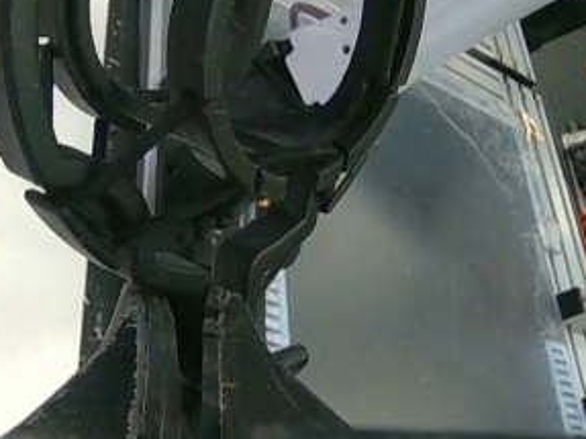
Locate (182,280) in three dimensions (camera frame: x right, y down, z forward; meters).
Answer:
(-0.019, 0.011, 0.140)

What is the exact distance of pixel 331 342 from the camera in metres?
0.631

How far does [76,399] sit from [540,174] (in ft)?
3.126

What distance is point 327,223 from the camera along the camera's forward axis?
69.0cm

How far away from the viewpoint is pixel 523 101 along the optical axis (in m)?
1.045

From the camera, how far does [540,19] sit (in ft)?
5.224

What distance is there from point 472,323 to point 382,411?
168 mm

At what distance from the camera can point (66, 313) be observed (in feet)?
1.599

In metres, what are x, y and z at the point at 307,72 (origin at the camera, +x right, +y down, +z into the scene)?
(0.008, -0.087, 0.475)

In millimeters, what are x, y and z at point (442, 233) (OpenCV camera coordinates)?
(142, 13, 794)

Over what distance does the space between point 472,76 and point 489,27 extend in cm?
55.4

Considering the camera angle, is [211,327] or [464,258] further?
[464,258]

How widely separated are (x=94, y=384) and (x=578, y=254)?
93.4cm

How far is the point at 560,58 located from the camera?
334.2cm

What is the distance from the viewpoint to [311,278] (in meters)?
0.646

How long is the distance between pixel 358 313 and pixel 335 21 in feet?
0.904

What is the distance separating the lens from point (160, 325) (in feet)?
0.380

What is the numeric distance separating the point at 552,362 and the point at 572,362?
33 mm

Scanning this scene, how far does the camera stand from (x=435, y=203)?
812 mm
